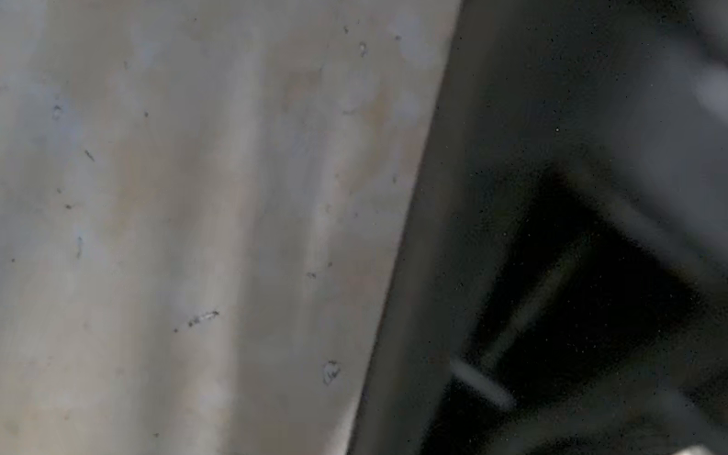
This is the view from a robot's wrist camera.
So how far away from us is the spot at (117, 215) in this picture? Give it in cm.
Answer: 14.6 centimeters
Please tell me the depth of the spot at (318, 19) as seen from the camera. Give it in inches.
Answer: 6.1 inches
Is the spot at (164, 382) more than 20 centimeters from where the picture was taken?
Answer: No
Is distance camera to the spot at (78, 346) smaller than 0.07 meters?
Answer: No
